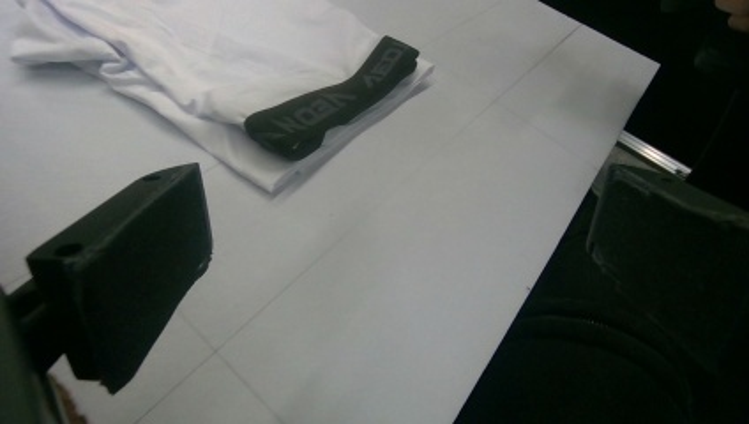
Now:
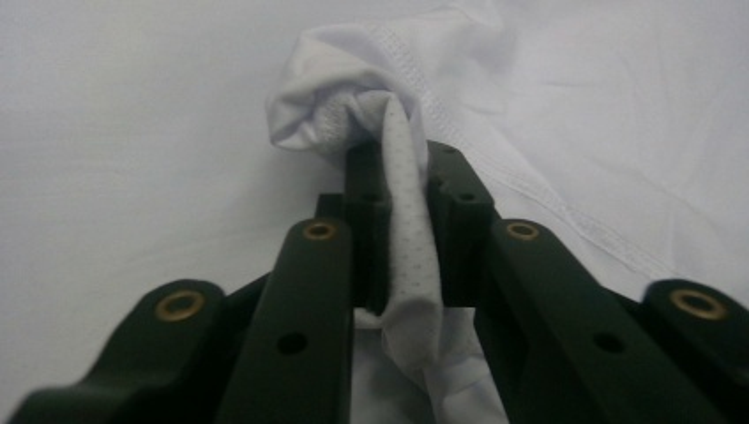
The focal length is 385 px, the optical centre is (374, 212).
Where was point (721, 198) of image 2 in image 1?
[249, 39]
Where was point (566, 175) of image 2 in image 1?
[184, 32]
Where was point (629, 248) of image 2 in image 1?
[200, 46]
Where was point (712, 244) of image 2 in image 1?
[237, 47]
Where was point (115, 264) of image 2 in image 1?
out of view
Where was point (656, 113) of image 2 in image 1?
[231, 18]
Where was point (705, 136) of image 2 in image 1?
[250, 24]
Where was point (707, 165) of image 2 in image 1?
[247, 31]
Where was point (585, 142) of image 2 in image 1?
[196, 24]
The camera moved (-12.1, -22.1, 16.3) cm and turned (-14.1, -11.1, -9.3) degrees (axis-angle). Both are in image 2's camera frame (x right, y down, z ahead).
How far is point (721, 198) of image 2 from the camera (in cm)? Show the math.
Same point in image 1: (249, 39)
Lens distortion: small
With the camera's turn undone = (249, 39) rotated by (14.1, 11.1, 9.3) degrees = (355, -97)
Shift in x = 355 - 721 = -366 px
Pixels from centre = 355 - 374 = -19 px
Depth = (focal length × move right - pixels from centre × move ahead) / shift = (385 × (-12.1) - (-19) × 16.3) / (-366) = (-4658.5 - (-309.7)) / (-366) = -4348.8 / (-366) = 11.9 cm
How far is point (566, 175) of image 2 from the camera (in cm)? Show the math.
Same point in image 1: (184, 32)
Lens distortion: small
With the camera's turn undone = (184, 32) rotated by (14.1, 11.1, 9.3) degrees = (288, -109)
Shift in y = -109 - 175 = -284 px
Pixels from centre = -109 - 212 = -321 px
Depth = (focal length × move down - pixels from centre × move ahead) / shift = (385 × (-22.1) - (-321) × 16.3) / (-284) = (-8508.5 - (-5232.3)) / (-284) = -3276.2 / (-284) = 11.5 cm
